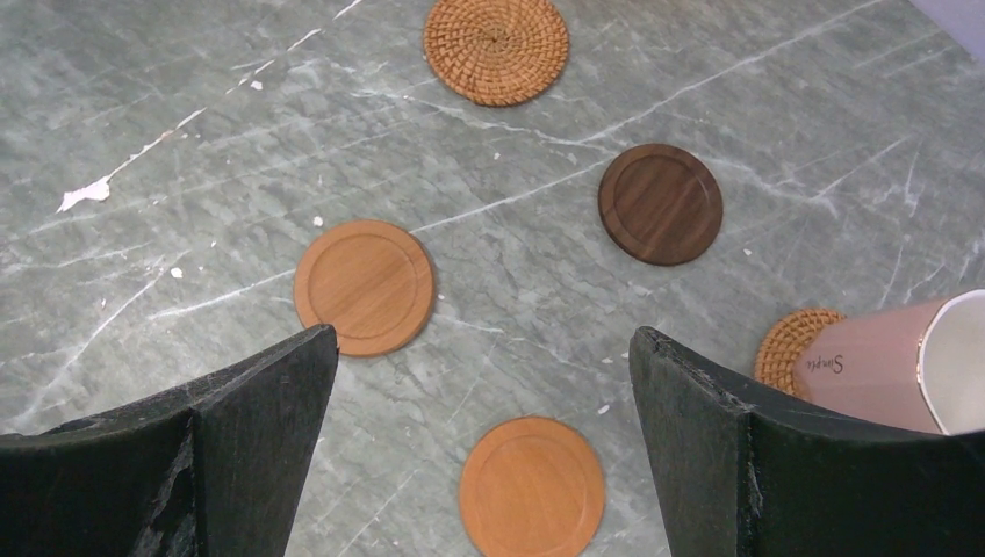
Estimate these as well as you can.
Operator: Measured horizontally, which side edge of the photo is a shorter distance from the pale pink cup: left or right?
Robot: right
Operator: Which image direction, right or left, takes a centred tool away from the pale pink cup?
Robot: left
